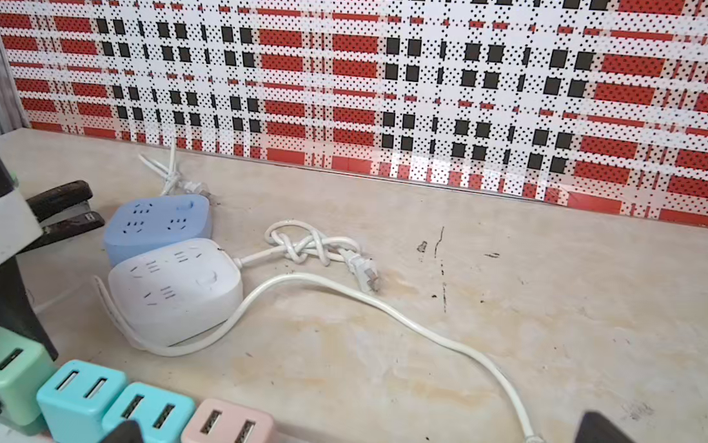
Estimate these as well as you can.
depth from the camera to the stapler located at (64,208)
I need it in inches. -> Approx. 18.4 in
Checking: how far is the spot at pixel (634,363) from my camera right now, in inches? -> Approx. 13.9 in
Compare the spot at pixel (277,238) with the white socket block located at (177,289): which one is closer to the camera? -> The white socket block located at (177,289)
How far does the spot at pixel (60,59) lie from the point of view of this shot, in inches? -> Approx. 29.0 in
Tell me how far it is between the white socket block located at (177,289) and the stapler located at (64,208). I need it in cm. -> Approx. 20.3 cm
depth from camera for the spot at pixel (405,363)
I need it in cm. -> Approx. 34.9 cm
